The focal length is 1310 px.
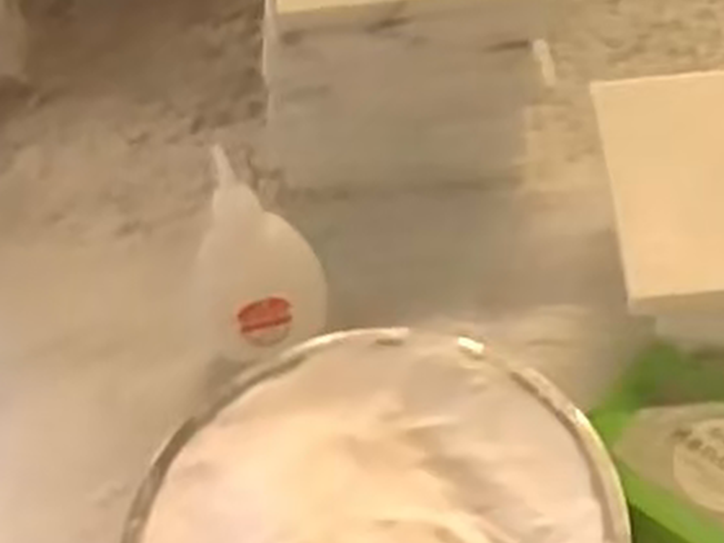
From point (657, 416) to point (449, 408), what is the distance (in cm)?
6.9

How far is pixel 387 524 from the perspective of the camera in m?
0.412

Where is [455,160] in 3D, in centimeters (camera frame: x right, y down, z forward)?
(3.8, -4.5, 52.8)

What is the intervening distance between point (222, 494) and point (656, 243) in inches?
6.40

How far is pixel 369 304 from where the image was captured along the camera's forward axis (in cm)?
50.1

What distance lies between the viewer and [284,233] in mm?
457

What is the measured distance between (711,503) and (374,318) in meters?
0.149

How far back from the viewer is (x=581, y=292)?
19.50 inches

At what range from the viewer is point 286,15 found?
18.03 inches

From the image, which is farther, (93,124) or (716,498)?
(93,124)

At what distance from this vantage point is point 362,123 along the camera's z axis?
51.2cm

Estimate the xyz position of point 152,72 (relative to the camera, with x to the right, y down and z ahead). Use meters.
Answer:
(-0.095, -0.091, 0.609)

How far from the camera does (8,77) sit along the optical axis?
1.968 feet

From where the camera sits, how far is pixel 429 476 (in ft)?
1.403

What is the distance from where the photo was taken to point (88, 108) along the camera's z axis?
600mm

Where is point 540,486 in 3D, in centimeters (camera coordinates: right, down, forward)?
(5.7, 6.8, 41.2)

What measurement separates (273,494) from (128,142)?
0.222m

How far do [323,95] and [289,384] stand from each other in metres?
0.119
